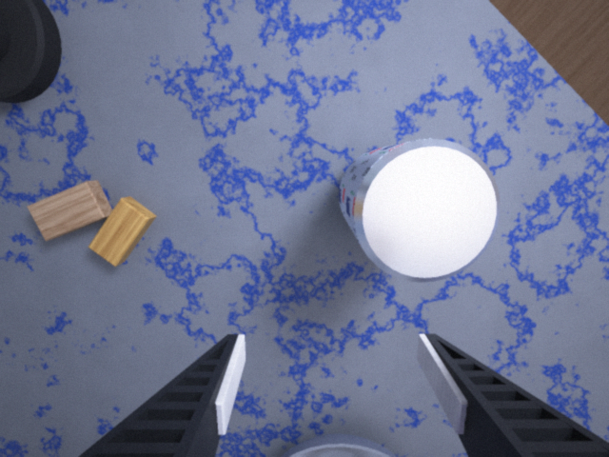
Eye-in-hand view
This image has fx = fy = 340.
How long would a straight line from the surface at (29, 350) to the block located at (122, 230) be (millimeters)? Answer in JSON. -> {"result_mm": 160}
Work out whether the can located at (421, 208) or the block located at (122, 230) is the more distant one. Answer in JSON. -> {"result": "block"}
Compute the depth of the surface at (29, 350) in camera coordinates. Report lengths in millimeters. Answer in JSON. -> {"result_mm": 312}
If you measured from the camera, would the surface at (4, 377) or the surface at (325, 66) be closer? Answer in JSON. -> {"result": "surface at (325, 66)"}
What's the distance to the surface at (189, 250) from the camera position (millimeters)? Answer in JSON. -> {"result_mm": 290}
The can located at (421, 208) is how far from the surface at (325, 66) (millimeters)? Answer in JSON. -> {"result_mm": 152}
